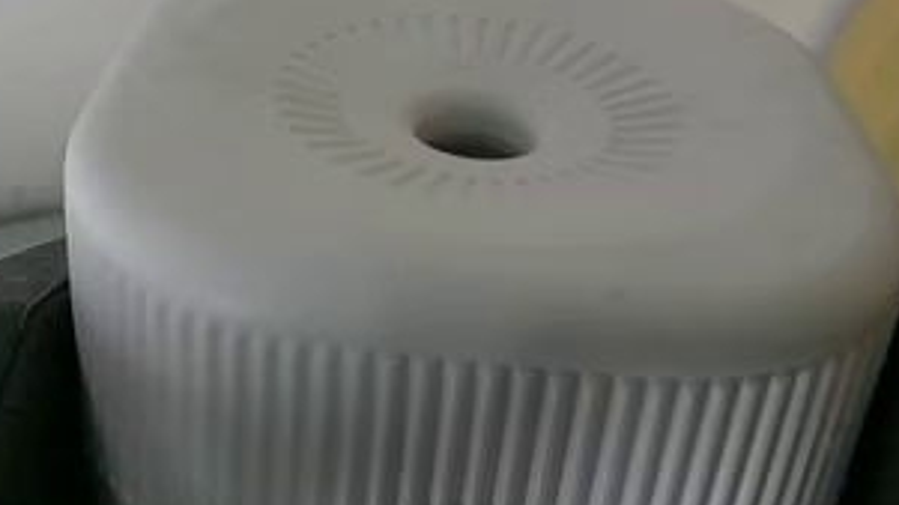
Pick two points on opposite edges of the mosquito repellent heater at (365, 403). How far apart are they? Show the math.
Actual span ~ 5.0 cm
Opposite edges: (88, 403), (867, 403)
Span in the image = 867 - 88 = 779 px
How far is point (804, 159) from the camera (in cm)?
7.7
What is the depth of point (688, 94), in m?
0.085
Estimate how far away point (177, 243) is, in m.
0.067
